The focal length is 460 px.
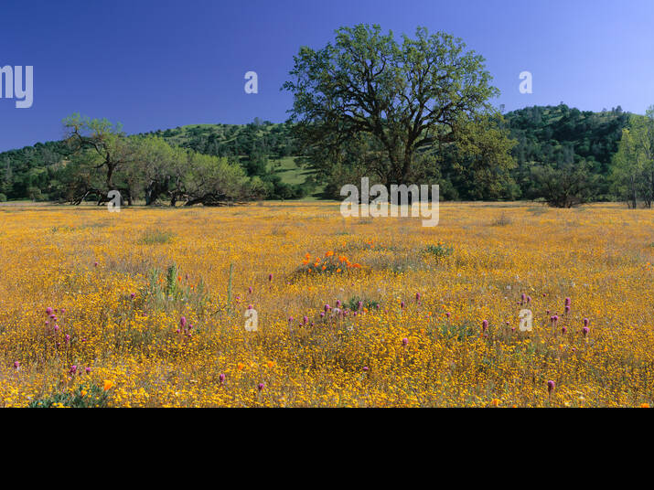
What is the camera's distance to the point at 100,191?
55.3 meters

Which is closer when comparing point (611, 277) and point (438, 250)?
point (611, 277)

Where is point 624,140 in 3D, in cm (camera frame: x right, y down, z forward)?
(3193, -1126, 4519)

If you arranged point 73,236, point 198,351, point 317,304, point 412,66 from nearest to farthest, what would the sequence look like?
point 198,351 < point 317,304 < point 73,236 < point 412,66

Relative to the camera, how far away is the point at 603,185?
47068 millimetres

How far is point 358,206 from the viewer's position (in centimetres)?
3474

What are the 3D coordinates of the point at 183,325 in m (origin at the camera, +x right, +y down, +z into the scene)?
(-1.44, 0.84, 4.99)

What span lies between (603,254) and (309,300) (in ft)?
24.0

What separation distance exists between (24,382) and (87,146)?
188 feet

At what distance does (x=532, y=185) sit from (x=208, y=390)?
2433 inches

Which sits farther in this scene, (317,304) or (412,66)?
(412,66)

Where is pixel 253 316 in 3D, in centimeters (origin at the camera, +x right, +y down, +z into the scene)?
(-77, 79, 524)

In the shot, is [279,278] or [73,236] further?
[73,236]

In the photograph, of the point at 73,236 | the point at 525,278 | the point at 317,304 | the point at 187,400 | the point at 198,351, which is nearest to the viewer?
the point at 187,400

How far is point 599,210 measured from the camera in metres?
32.9

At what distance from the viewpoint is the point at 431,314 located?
533cm

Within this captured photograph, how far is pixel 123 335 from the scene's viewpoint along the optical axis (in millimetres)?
4984

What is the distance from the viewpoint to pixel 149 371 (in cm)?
393

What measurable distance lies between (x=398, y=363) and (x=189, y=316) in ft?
8.78

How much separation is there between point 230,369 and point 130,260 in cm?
718

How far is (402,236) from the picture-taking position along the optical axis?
48.4 ft

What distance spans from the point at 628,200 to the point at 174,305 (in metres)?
57.1

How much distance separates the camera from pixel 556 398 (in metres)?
3.06
